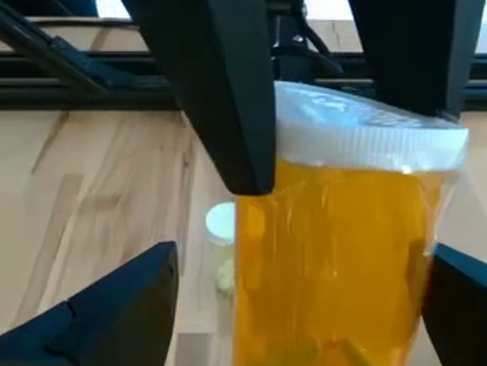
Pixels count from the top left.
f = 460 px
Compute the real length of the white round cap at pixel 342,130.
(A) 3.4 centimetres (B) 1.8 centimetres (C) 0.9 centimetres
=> (A)
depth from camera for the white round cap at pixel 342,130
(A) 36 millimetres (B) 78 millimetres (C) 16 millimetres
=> (B)
